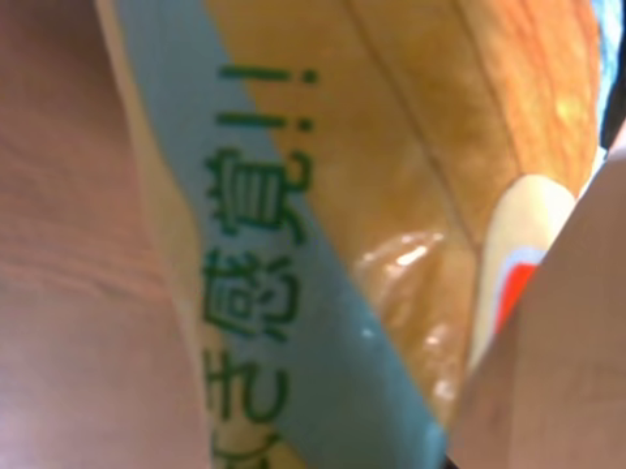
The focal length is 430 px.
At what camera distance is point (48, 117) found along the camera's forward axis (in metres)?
0.362

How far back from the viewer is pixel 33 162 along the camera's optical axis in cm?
35.4

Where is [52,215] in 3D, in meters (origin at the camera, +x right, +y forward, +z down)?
(-0.214, 0.362, -0.015)

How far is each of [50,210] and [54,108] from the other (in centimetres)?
8.5

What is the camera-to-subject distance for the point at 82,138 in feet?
1.243

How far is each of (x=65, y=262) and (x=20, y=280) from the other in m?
0.034

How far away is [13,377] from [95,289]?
86 mm

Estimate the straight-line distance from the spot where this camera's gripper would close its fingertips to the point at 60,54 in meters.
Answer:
0.395

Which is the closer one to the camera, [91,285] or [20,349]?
[20,349]

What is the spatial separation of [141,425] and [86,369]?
0.252ft

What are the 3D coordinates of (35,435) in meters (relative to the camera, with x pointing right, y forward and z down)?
(-0.221, 0.350, 0.161)

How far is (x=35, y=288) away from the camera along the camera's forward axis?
1.159 feet

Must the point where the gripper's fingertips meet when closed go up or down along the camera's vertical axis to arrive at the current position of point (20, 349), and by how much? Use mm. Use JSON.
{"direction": "down", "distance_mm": 57}

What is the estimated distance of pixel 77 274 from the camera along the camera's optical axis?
37.3cm

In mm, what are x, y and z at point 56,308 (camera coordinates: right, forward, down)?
(-211, 362, 61)

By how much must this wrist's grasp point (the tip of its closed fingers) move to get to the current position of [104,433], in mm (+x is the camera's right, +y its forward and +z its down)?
(-188, 288, 142)

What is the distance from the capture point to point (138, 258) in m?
0.408

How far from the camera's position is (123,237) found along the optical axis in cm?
39.9

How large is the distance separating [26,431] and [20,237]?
0.153 m

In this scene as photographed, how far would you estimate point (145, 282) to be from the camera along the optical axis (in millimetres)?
411

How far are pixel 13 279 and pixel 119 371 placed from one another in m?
0.117

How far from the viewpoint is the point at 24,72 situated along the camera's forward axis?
35.2 cm

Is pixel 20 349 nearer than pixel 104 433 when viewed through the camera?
Yes
